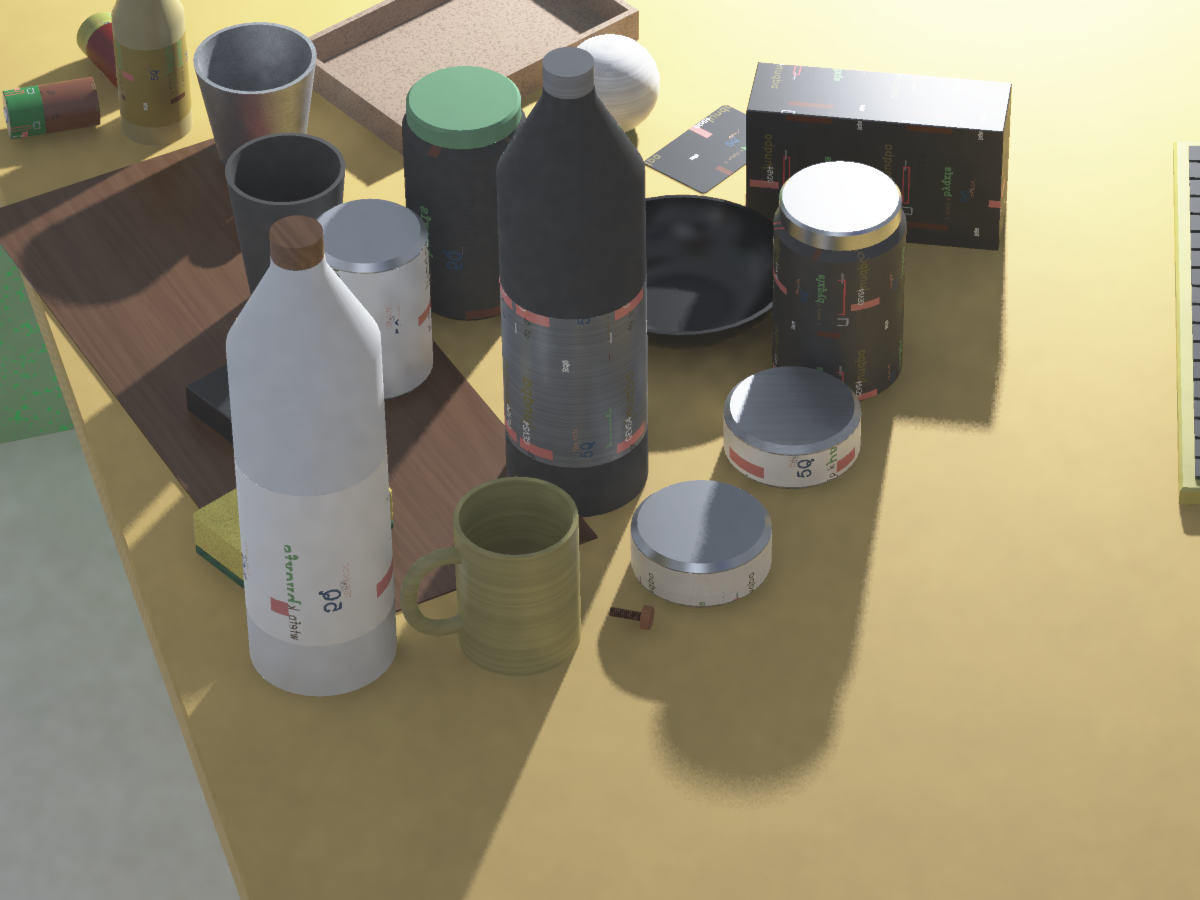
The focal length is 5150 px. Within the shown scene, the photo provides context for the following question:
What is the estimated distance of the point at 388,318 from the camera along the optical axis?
319.4 centimetres

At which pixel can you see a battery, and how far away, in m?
(51, 107), 3.442 m

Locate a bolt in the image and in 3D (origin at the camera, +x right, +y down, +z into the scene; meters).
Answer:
[636,615], at (0.022, 0.099, 3.071)

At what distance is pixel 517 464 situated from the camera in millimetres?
3149

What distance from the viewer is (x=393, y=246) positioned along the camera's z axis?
10.438 ft

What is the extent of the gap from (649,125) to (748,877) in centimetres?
71.8

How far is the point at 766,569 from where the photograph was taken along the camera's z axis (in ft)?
10.163

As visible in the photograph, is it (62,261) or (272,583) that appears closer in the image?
(272,583)

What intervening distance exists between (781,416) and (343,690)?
33.9 cm

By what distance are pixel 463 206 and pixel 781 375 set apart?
0.749ft

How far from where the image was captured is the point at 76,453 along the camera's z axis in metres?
4.169

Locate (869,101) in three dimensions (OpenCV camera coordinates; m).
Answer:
(0.174, -0.224, 3.316)

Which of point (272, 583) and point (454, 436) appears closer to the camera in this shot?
point (272, 583)

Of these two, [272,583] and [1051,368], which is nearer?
[272,583]

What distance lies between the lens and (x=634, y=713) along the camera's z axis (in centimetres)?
301.8

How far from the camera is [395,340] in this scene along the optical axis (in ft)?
10.523

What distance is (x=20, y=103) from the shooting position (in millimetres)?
3440

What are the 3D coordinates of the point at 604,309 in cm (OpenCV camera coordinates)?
(0.3, -8.3, 305.2)

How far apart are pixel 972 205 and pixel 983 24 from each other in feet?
0.839
